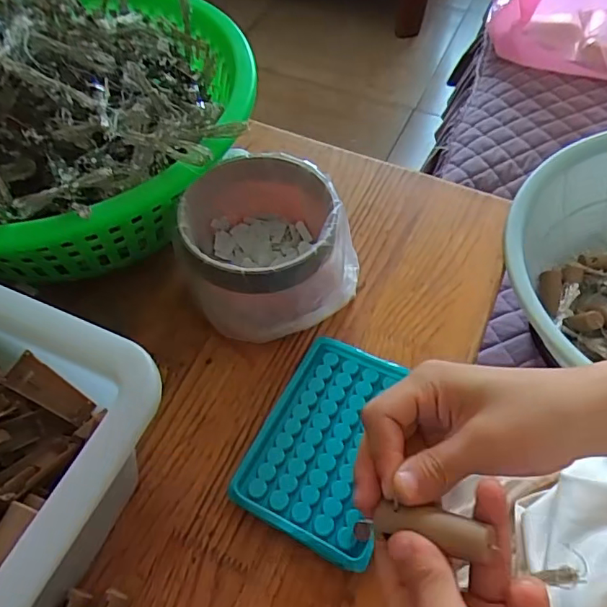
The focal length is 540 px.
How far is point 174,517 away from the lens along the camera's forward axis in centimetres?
34.6

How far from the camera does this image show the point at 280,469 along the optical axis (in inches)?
13.69

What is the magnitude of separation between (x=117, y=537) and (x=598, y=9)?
880mm

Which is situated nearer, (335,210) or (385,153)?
(335,210)

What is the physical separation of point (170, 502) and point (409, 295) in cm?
24.0

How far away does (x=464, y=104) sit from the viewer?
0.788 meters

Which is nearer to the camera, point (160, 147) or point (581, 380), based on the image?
point (581, 380)

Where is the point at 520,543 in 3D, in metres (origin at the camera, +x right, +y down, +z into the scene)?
(0.139, 0.154, 0.346)

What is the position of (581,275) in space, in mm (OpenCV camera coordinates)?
(280, -28, 542)

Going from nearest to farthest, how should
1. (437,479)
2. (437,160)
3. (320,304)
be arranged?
(437,479), (320,304), (437,160)

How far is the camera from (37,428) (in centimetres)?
29.7

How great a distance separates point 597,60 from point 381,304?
0.543m

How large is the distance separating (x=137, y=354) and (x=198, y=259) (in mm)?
106

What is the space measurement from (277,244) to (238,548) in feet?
0.753

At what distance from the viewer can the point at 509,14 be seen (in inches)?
30.09

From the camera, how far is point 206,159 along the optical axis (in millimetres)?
346

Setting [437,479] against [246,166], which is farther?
[246,166]

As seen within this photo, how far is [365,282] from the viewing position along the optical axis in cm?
45.2

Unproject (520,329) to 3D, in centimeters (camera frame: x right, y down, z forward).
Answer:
(21.7, 2.6, 54.1)

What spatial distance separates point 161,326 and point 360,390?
0.164m

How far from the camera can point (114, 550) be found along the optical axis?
334mm

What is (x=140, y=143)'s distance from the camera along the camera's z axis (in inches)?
14.17

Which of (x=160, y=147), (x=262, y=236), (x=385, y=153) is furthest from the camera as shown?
(x=385, y=153)
